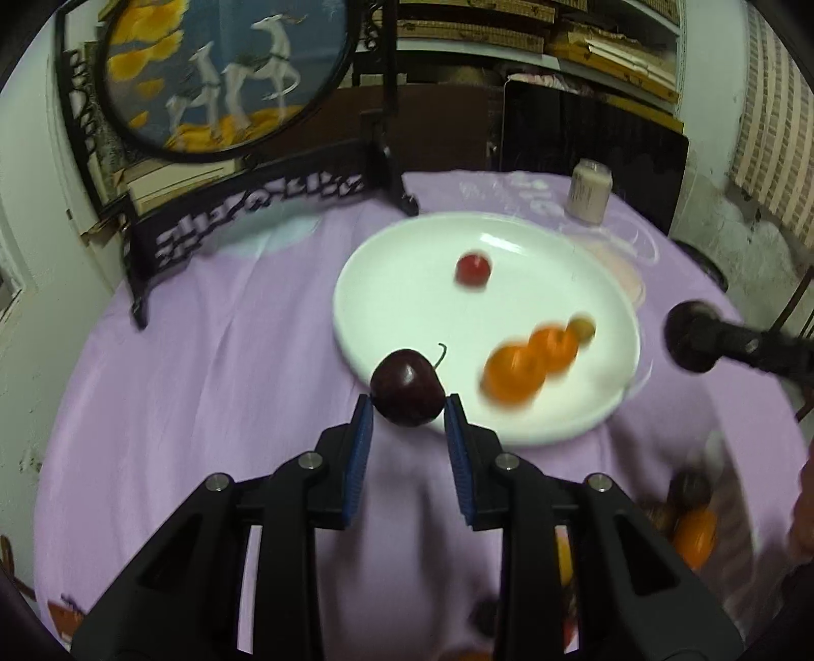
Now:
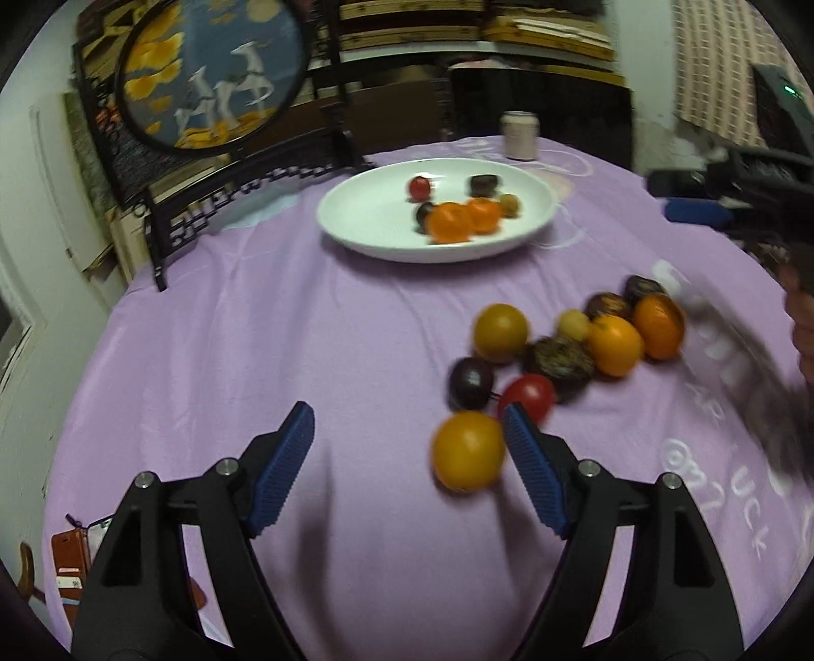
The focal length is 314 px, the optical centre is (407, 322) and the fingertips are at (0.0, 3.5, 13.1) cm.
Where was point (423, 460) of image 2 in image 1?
out of view
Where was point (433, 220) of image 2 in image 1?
[495, 369]
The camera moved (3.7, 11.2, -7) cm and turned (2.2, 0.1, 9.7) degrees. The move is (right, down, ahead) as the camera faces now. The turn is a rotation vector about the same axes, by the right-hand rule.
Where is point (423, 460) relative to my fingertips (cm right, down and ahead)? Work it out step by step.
Same point in image 1: out of view, so can't triangulate
Depth ~ 14.8 cm
Right of the camera ~ 0.8 cm
Down from the camera ~ 7.0 cm
Offset = (right, down, depth) - fingertips = (0.8, 7.0, 14.8) - (0.0, 3.5, 13.1) = (0.8, 3.5, 1.7) cm
Would the fingertips close on that exact spot? no
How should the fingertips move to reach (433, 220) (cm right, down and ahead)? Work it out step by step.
Same point in image 1: (495, 369)
Lens distortion: small
With the camera's turn undone = (495, 369) rotated by (-2.2, -0.1, -9.7) degrees = (503, 366)
Shift in y = 366 - 220 = 146 px
Pixels from centre = 366 - 322 = 44 px
Depth = (focal length * move down - pixels from centre * move ahead) / shift = (314 * 11.2 - 44 * (-7)) / 146 = (3516.8 - (-308)) / 146 = 3824.8 / 146 = 26.2 cm
Right of the camera ~ 2.3 cm
Down from the camera ~ -8.9 cm
Offset = (right, down, depth) - fingertips = (2.3, -8.9, 26.2) - (0.0, 3.5, 13.1) = (2.3, -12.4, 13.1) cm
Would the fingertips close on that exact spot? no
